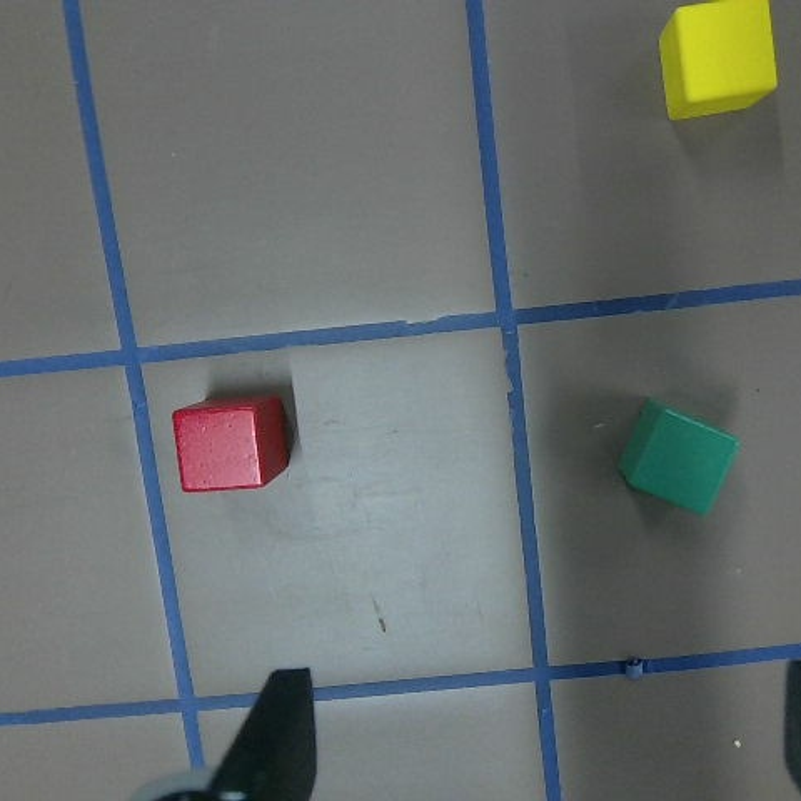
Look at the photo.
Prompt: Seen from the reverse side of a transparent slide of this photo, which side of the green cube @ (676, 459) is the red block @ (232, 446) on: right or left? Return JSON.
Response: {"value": "right"}

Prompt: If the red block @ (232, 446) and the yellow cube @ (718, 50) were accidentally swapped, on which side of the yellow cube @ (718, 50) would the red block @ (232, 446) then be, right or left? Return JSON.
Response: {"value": "right"}

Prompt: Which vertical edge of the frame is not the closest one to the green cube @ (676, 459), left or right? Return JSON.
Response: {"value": "left"}

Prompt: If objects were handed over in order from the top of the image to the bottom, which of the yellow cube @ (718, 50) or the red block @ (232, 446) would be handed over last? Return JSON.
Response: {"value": "the red block"}

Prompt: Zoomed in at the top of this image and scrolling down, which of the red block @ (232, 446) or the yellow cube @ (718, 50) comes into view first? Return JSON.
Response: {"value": "the yellow cube"}

